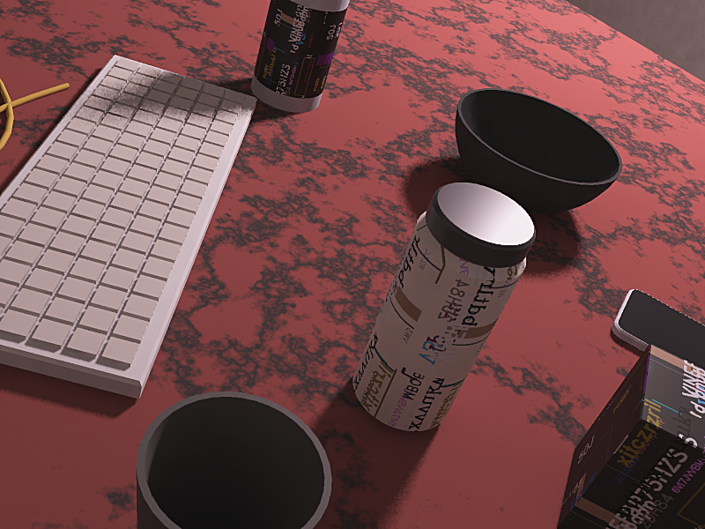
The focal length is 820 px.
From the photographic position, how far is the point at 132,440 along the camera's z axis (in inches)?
16.77

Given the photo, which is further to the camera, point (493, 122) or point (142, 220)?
point (493, 122)

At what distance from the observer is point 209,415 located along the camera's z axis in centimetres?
35.0

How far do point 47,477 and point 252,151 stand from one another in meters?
0.35

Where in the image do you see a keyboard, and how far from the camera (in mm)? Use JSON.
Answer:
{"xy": [113, 223], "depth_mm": 529}

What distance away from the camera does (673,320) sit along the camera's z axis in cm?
64.8

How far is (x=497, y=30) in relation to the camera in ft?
3.57

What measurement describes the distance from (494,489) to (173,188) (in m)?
0.30

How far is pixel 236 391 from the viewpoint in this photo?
47.2 cm

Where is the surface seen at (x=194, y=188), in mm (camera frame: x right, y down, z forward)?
(-113, -55, 585)

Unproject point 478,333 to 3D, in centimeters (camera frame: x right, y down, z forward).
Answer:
(6.8, 3.7, 43.6)

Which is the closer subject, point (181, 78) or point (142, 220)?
point (142, 220)

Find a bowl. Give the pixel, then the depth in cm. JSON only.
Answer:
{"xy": [534, 147], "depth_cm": 79.0}

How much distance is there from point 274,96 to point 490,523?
0.44 metres

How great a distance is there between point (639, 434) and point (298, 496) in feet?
0.58

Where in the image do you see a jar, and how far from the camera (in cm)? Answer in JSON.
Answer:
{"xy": [442, 304], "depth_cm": 42.0}

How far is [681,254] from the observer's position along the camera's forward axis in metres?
0.75

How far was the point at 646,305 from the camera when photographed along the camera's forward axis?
0.65m

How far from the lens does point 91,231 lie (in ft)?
1.71

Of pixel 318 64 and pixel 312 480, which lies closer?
pixel 312 480
